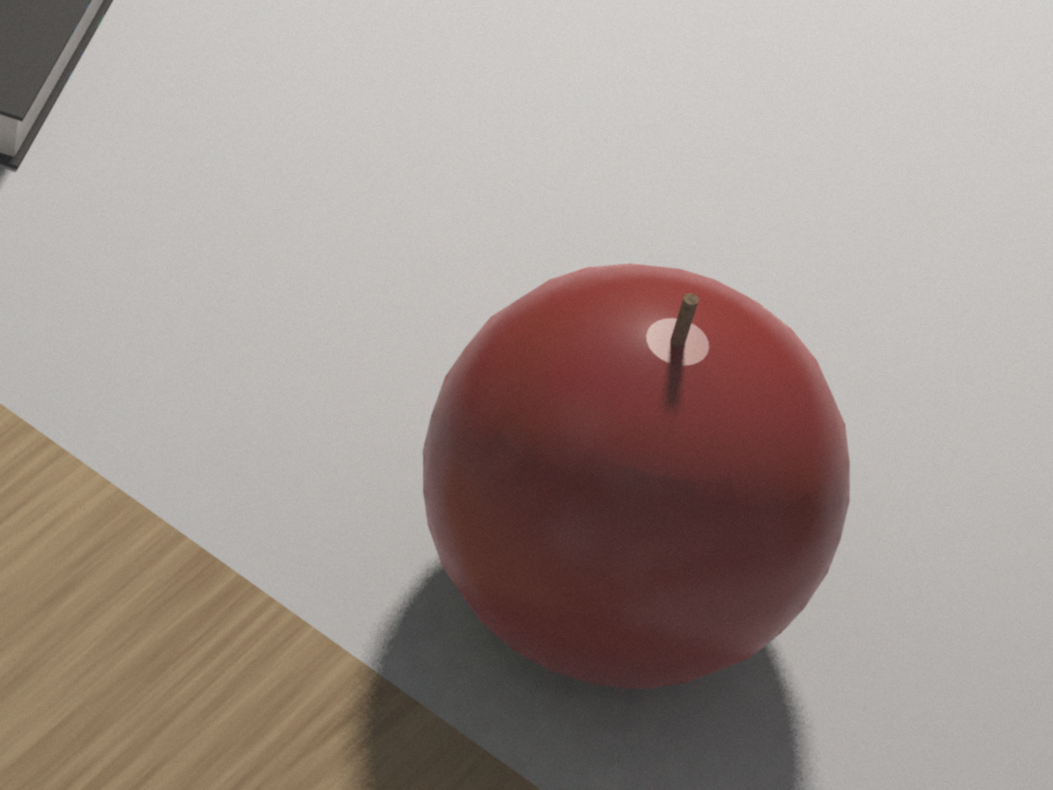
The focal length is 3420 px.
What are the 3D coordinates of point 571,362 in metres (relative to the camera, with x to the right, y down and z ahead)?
(0.007, -0.005, 0.556)

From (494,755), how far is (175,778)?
0.055 m

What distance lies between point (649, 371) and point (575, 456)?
0.019 m

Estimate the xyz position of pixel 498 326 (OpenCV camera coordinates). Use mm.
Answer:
(-5, -11, 571)

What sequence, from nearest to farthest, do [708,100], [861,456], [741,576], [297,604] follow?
[741,576], [297,604], [861,456], [708,100]

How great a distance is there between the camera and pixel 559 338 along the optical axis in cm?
56.0

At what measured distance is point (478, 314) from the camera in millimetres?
648

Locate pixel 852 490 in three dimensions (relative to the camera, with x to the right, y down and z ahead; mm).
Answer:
(61, 18, 636)

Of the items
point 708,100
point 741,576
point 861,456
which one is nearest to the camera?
point 741,576

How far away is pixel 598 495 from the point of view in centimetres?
54.8

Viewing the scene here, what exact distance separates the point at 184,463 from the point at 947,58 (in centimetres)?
20.6

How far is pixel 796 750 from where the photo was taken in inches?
23.31

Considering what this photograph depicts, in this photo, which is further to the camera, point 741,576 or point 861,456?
point 861,456

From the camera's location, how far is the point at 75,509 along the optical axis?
59.8 centimetres

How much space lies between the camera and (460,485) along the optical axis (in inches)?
22.12

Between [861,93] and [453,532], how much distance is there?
18.7 cm

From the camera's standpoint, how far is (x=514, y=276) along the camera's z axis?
2.155 feet

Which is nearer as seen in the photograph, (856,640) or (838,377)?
(856,640)

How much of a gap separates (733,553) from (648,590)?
0.049 feet

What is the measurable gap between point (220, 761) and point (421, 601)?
0.168ft

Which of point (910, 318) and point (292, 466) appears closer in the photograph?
point (292, 466)

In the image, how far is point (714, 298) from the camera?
0.570 m

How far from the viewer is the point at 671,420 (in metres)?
0.549
